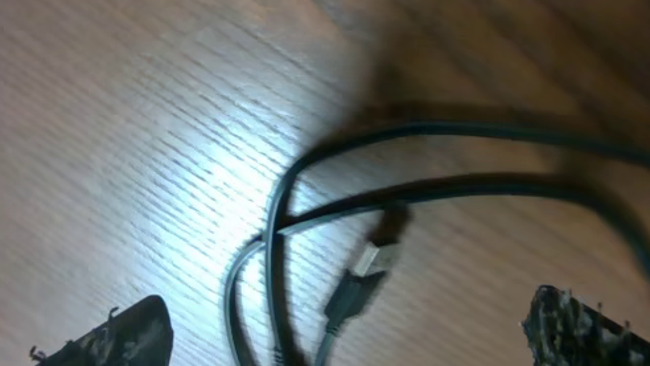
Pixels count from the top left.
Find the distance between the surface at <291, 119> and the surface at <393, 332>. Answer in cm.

8.1 centimeters

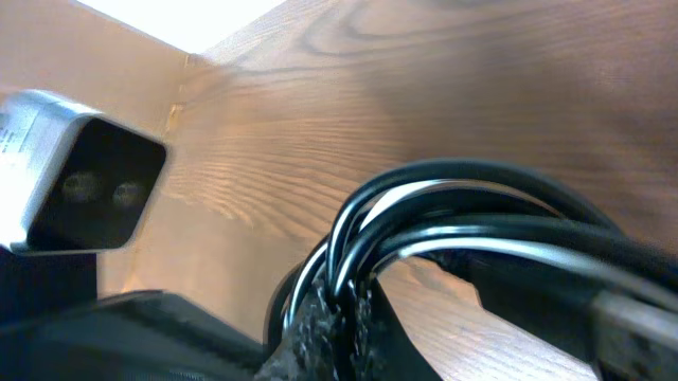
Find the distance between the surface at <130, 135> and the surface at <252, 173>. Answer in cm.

37.4 centimeters

